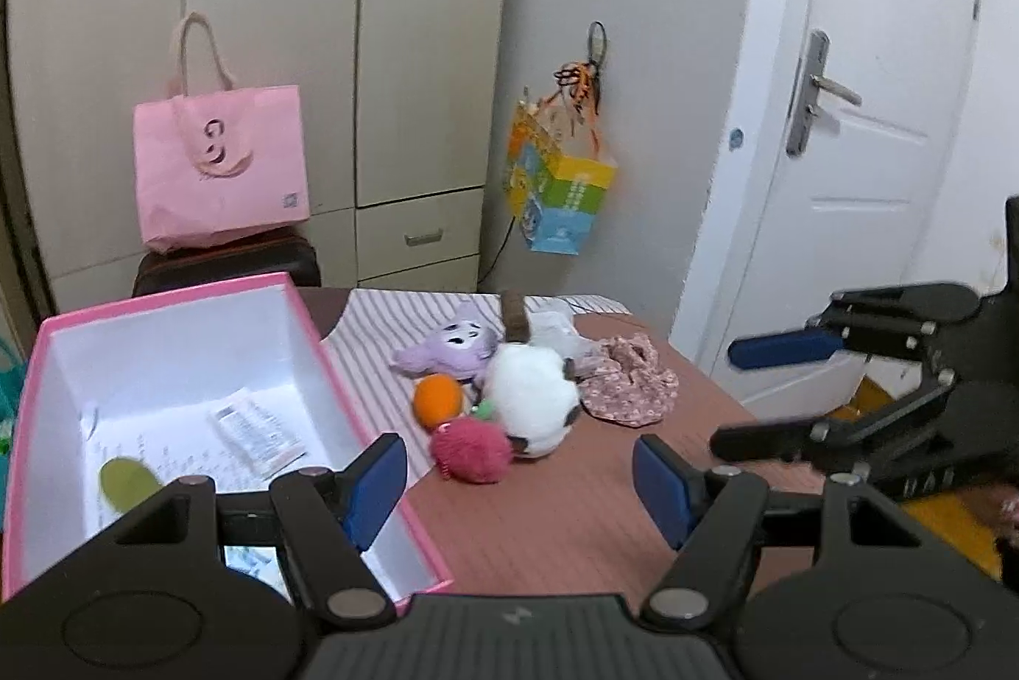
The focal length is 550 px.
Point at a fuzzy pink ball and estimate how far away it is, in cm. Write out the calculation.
Position in the image: (472, 451)
Opposite edges: (431, 440), (512, 460)
Apparent span = √((512 − 431)² + (460 − 440)²) = 83 px
True span ≈ 5.9 cm
Depth = focal length × true span / apparent span = 550 × 5.9 / 83 = 39.1 cm
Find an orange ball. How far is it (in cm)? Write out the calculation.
Position in the image: (439, 401)
Opposite edges: (413, 413), (460, 384)
Apparent span = √((460 − 413)² + (413 − 384)²) = 55 px
True span ≈ 4.3 cm
Depth = focal length × true span / apparent span = 550 × 4.3 / 55 = 43.0 cm
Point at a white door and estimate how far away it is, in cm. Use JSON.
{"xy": [854, 119], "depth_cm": 86.0}
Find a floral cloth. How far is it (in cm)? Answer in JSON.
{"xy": [629, 385], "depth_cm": 46.4}
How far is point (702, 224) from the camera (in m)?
0.821
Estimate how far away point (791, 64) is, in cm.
72.6
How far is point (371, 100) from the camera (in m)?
1.065
